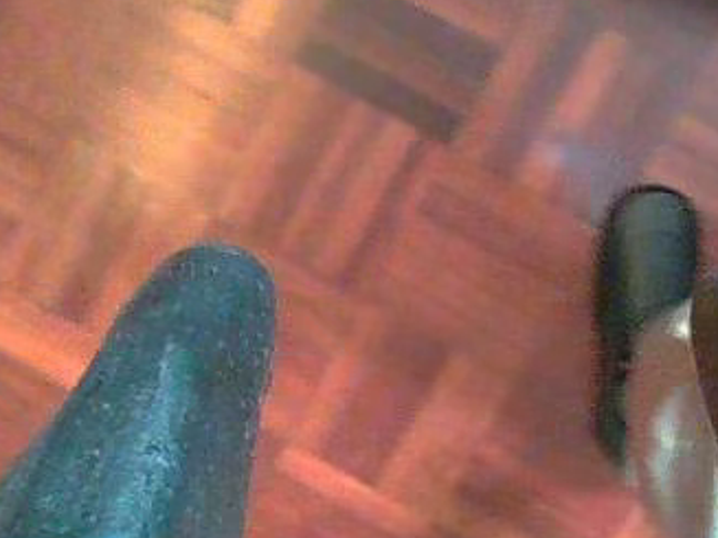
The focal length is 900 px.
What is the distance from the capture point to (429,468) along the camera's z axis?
67.3 cm

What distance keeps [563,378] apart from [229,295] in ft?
1.925

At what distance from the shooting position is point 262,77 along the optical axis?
2.083ft

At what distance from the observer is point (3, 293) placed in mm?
705

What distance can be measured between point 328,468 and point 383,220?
0.647 feet

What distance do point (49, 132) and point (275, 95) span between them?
17.4cm

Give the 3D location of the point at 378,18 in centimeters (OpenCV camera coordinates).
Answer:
(1.4, -17.7, 61.7)

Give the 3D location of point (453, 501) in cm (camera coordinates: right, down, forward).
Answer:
(7.2, 17.7, 67.5)

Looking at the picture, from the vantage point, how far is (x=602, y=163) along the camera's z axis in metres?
0.611

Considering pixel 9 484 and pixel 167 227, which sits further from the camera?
pixel 167 227

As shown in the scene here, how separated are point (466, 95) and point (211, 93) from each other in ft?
0.602

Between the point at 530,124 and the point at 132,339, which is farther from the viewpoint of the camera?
the point at 530,124

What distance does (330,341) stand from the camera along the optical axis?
66.5 centimetres

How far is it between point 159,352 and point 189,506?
0.045ft

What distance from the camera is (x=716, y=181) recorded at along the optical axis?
0.604 metres

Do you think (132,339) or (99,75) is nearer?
(132,339)

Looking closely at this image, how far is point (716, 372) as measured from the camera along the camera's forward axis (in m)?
0.099

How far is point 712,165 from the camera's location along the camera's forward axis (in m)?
0.602

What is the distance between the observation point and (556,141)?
24.19 inches

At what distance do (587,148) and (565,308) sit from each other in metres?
0.117

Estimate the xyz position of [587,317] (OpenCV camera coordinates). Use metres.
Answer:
(0.166, 0.035, 0.637)
